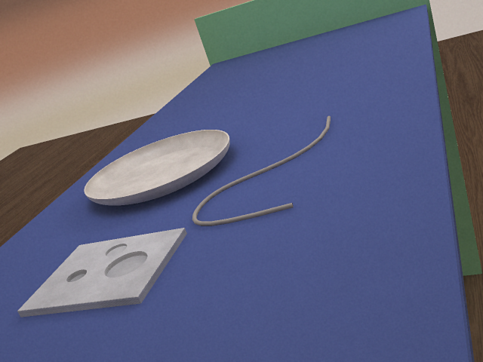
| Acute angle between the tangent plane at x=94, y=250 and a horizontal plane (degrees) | 0 |
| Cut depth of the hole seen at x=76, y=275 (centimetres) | 0.6 |
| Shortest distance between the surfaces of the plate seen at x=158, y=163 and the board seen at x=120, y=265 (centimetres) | 9.4 |
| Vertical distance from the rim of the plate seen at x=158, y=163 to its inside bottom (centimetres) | 2.3 |
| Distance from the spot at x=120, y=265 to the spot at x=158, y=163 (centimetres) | 34.9 |
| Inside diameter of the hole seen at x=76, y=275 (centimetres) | 2.6 |
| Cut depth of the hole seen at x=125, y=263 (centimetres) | 0.6 |
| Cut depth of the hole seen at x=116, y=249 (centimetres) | 0.3 |
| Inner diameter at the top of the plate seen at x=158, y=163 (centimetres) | 24.8 |
